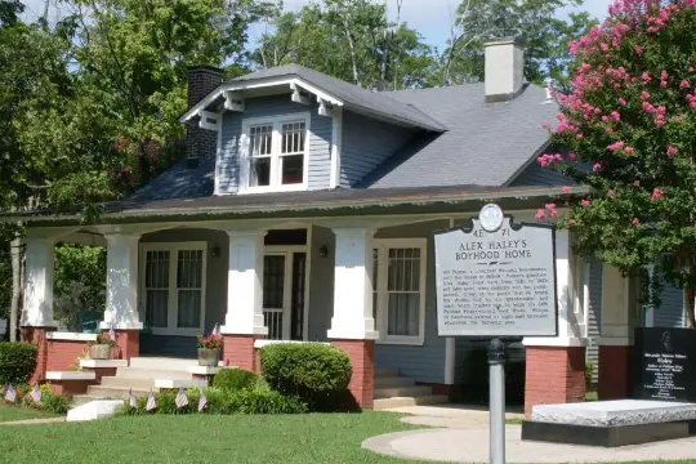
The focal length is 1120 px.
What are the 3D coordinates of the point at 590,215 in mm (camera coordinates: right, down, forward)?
(3512, -232, 16182)

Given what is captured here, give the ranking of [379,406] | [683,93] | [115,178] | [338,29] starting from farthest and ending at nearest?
[338,29] → [115,178] → [379,406] → [683,93]

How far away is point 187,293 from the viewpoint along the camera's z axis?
25.0m

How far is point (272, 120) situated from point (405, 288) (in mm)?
4661

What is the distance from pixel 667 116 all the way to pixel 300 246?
9065 mm

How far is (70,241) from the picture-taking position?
2529 cm

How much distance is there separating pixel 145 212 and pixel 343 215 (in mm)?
4431

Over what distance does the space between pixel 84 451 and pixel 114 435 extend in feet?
5.70

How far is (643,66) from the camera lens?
17.2 meters

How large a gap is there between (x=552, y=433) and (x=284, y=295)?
1097cm

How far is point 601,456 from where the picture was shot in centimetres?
1177

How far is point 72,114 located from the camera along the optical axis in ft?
78.3

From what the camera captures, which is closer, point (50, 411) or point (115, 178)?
point (50, 411)

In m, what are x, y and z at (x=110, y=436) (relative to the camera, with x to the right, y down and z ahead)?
(-2.97, 2.55, 13.84)

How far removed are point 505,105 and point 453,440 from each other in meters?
12.3

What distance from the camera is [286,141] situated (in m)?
23.3

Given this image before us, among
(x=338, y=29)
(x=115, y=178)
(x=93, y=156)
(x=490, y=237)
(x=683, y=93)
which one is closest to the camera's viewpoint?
(x=490, y=237)

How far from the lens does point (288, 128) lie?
23.4 meters

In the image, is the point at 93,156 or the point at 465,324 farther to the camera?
the point at 93,156

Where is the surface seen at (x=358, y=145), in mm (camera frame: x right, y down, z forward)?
(225, -1794, 23058)

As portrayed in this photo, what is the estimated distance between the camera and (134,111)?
114ft

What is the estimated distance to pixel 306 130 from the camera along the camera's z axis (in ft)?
75.2

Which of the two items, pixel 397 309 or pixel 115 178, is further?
pixel 115 178
